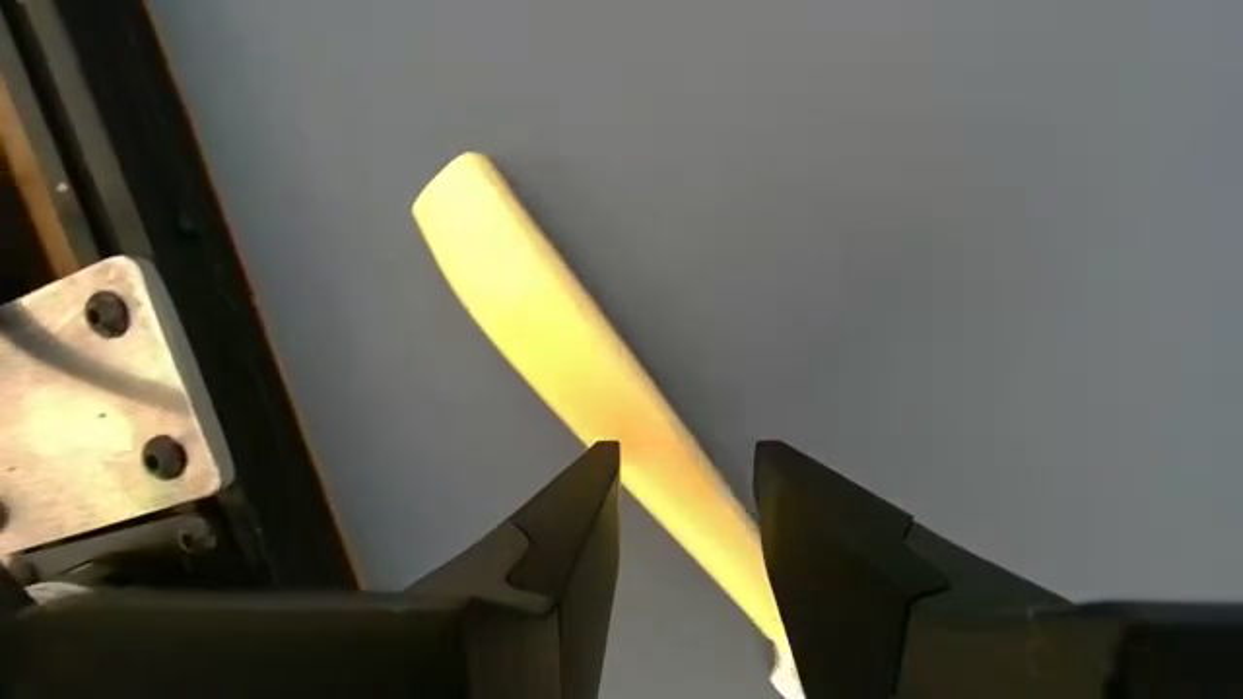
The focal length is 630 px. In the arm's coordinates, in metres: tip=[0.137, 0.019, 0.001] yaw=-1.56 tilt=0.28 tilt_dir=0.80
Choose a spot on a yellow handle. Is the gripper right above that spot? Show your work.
Yellow handle: pixel (564, 350)
Going straight down, the gripper lands at: (694, 441)
Gap right in the picture ≈ -0.026 m
Gap up in the picture ≈ 0.018 m
Picture right, in the arm's axes = (cos(yaw), sin(yaw)) = (cos(-1.56), sin(-1.56)) = (0.011, -1.000)
Picture up, in the arm's axes = (-sin(yaw), cos(yaw)) = (1.000, 0.011)
Move = gap right × picture right + gap up × picture up = -0.026 × (0.011, -1.000) + 0.018 × (1.000, 0.011) = (0.018, 0.026) m
New position = tip + move = (0.137, 0.019) + (0.018, 0.026) = (0.155, 0.045) m
Length of the move = √(0.018² + 0.026²) = 0.032 m
Lined up (within 0.02 m)? 0.032 ≥ 0.02, so no
